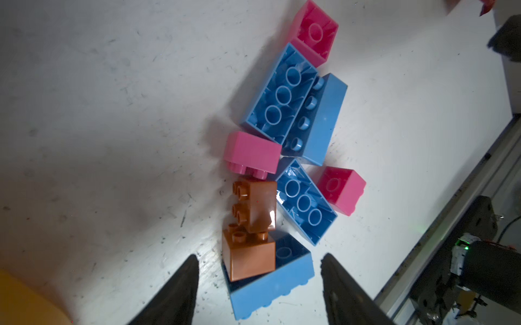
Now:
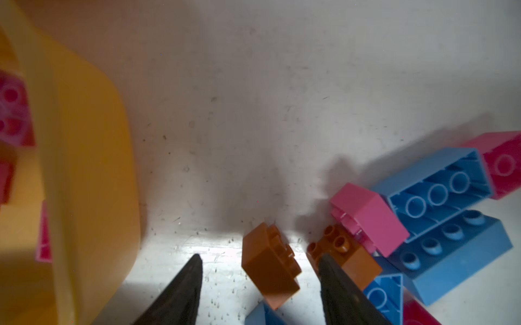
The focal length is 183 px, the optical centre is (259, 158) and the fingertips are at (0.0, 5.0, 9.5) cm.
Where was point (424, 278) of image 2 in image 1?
[307, 148]
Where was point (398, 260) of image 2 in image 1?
[291, 150]
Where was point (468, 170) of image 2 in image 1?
[294, 60]
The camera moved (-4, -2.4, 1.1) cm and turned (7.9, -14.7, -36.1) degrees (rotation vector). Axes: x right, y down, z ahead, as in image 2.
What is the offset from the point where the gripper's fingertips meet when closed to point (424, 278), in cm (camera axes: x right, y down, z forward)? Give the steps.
In image 1: (307, 148)
Lens distortion: small
Without the rotation = (307, 148) rotated by (-7.9, 14.7, 36.1) degrees = (348, 222)
Disparity in x = 348 - 424 = -76 px
Pixels from centre = 348 - 259 = 89 px
Depth = (focal length · move right - pixels from centre · move ahead) / disparity = (183 · (-4) - 89 · 1.1) / (-76) = (-732 - 97.9) / (-76) = -829.9 / (-76) = 10.9 cm
Right of the camera ≈ 9.9 cm
Down from the camera ≈ 6.7 cm
From the fingertips = (right, down, depth) - fingertips = (9.9, 6.7, 10.9) - (0.0, 5.0, 9.5) = (9.9, 1.7, 1.4) cm
Between the fingers? no
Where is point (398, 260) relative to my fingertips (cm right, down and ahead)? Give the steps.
In image 1: (291, 150)
Lens distortion: small
Without the rotation = (291, 150) rotated by (-7.9, 14.7, 36.1) degrees = (331, 212)
Disparity in x = 331 - 398 = -67 px
Pixels from centre = 331 - 259 = 72 px
Depth = (focal length · move right - pixels from centre · move ahead) / disparity = (183 · (-4) - 72 · 1.1) / (-67) = (-732 - 79.2) / (-67) = -811.2 / (-67) = 12.1 cm
Right of the camera ≈ 9.3 cm
Down from the camera ≈ 6.3 cm
From the fingertips = (right, down, depth) - fingertips = (9.3, 6.3, 12.1) - (0.0, 5.0, 9.5) = (9.3, 1.3, 2.6) cm
Between the fingers? no
